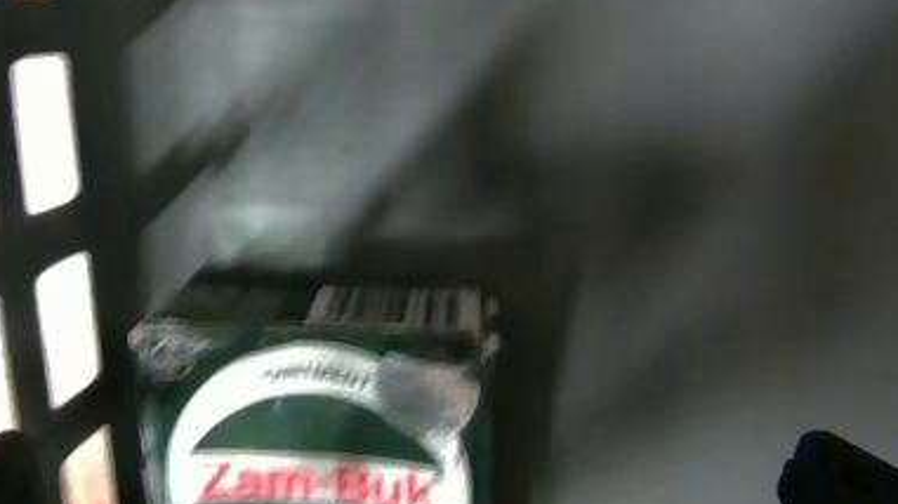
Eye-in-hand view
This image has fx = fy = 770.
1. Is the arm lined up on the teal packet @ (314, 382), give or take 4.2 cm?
Yes.
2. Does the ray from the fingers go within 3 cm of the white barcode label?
Yes.
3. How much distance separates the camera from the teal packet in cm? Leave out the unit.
13.0
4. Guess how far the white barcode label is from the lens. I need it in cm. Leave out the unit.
14.2
